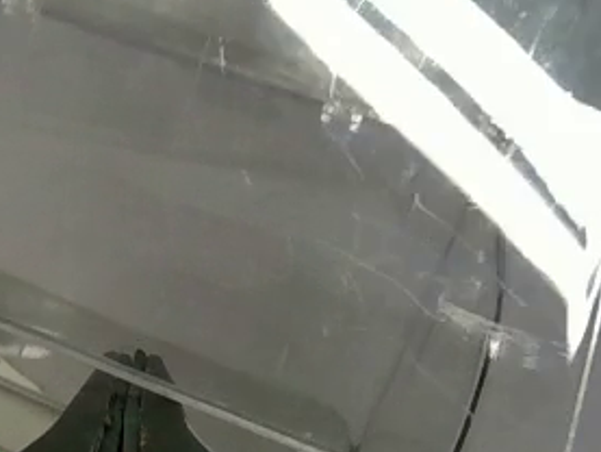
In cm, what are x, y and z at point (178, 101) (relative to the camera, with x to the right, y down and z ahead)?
(-5.2, -5.3, 36.1)

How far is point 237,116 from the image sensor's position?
359 mm

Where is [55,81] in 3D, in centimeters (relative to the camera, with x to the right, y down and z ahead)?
(-10.8, -6.4, 36.7)

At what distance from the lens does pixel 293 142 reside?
0.359m

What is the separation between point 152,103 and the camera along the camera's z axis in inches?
14.27

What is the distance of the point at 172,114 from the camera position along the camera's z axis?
1.192 feet

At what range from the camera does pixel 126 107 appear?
36.5cm

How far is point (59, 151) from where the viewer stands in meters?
0.376

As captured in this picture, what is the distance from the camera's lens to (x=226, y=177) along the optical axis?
1.207ft

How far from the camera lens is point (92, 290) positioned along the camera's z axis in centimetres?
39.2

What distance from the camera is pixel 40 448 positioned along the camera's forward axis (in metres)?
0.096
